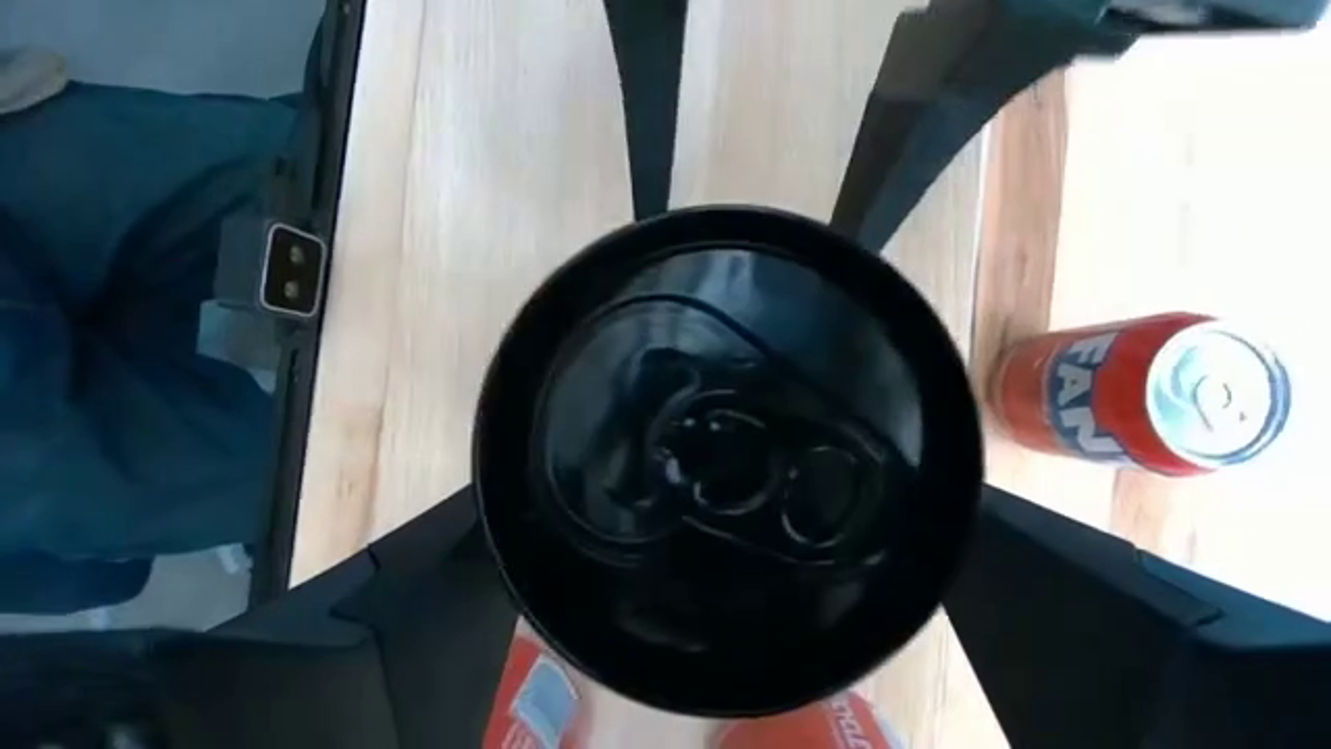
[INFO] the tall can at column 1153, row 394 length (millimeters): 125
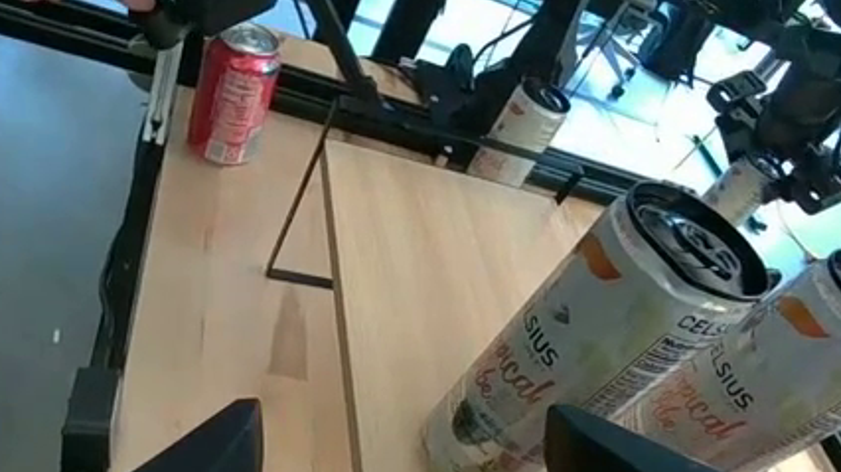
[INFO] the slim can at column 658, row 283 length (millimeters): 154
